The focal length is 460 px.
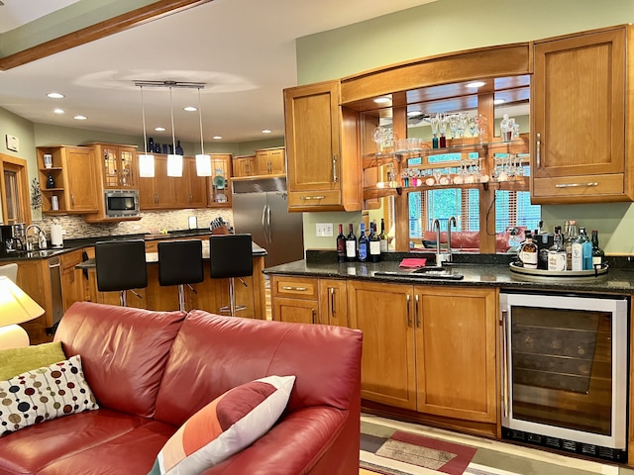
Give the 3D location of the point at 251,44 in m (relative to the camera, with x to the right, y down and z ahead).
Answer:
(-0.53, -1.57, 3.76)

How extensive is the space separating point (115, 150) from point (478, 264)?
6.16 m

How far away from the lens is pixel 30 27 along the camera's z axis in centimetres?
377

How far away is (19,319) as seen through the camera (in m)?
2.20

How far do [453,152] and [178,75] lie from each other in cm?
290

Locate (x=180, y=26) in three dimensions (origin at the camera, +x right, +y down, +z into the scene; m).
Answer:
(-0.98, -1.52, 3.33)

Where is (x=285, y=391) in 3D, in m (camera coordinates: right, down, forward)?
(-0.11, 0.53, 1.59)

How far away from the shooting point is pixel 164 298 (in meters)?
4.62

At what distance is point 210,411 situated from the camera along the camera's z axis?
142 centimetres

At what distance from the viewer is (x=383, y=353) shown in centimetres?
292

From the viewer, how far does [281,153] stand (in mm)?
8180

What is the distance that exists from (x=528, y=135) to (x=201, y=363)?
2.37 meters

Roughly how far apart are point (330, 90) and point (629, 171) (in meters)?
1.94

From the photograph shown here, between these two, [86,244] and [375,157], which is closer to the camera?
[375,157]

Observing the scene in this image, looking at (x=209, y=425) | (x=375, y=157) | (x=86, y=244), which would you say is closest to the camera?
(x=209, y=425)

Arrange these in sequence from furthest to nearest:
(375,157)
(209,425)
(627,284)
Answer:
(375,157), (627,284), (209,425)

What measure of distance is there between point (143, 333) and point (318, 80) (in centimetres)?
242

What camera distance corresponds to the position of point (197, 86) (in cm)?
499

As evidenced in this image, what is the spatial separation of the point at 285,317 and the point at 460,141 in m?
1.73

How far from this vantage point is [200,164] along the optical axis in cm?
466

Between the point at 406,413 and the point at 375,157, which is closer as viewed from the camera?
the point at 406,413

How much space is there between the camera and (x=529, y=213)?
305 cm
